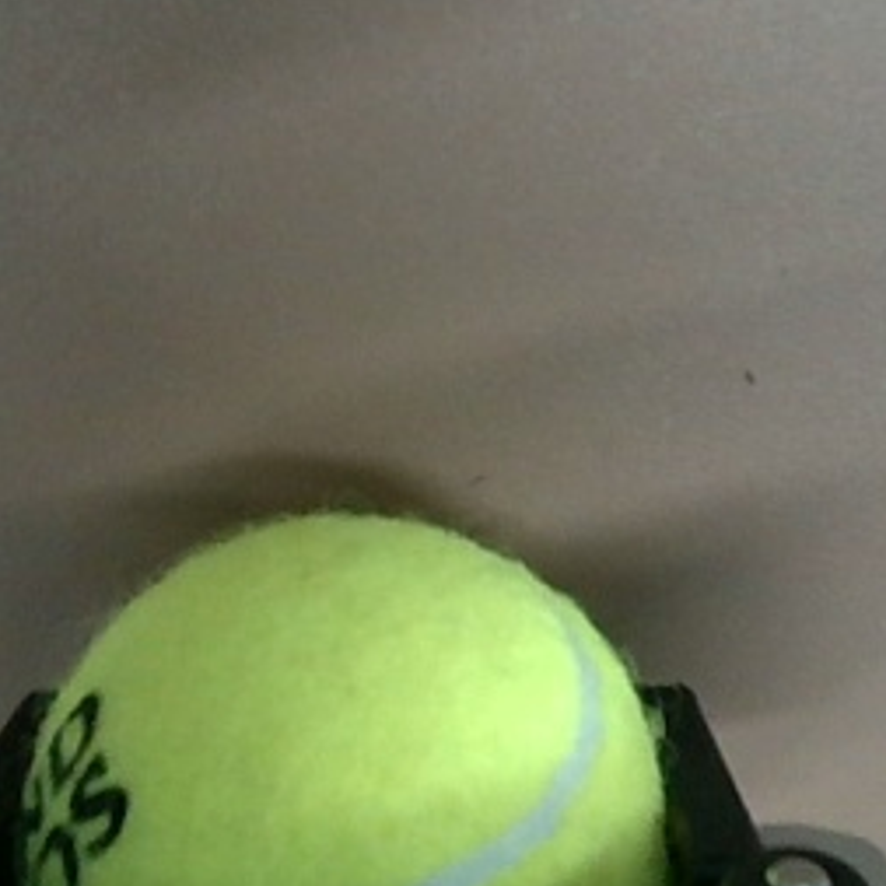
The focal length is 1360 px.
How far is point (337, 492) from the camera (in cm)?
14.8
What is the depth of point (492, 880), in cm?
10.6
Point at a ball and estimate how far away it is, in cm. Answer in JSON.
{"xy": [344, 807], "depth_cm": 10.6}
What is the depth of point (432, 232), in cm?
13.6
